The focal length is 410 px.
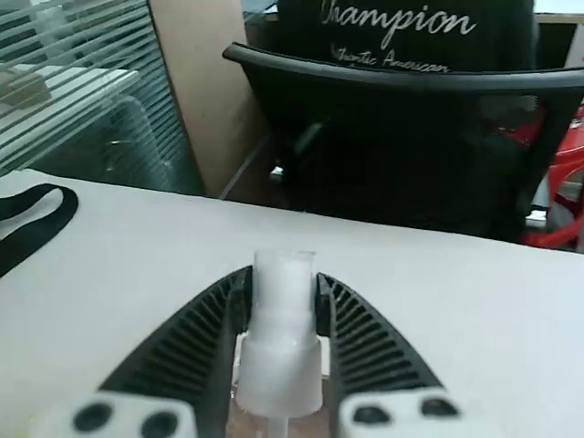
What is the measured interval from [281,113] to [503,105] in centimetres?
32.2

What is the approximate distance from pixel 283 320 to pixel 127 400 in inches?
2.36

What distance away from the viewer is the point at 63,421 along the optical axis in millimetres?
72

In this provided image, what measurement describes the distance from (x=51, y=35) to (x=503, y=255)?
91.9 centimetres

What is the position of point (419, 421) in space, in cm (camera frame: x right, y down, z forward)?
(2.1, 3.6, 7.3)

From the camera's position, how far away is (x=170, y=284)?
0.51m

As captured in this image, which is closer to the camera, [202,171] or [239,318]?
[239,318]

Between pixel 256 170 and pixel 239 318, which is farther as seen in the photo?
pixel 256 170

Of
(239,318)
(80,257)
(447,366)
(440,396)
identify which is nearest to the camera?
(440,396)

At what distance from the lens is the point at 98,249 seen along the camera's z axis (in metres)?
0.57

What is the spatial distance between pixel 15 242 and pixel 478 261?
602 mm

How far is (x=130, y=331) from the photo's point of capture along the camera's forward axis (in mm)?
461

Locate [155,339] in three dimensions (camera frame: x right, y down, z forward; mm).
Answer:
(-34, 28, 97)

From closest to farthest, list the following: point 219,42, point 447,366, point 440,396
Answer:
point 440,396, point 447,366, point 219,42

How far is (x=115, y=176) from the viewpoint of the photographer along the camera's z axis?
1.06 m

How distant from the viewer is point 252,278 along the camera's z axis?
0.14 m

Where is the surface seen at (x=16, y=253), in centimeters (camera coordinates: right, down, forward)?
(-38.1, 4.5, 55.3)

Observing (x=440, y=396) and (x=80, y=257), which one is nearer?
(x=440, y=396)

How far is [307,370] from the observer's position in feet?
0.43

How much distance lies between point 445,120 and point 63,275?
21.43 inches

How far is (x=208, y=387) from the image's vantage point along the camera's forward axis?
8.9 cm

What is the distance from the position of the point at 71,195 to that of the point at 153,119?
55.9cm

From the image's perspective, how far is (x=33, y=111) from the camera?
2.730ft
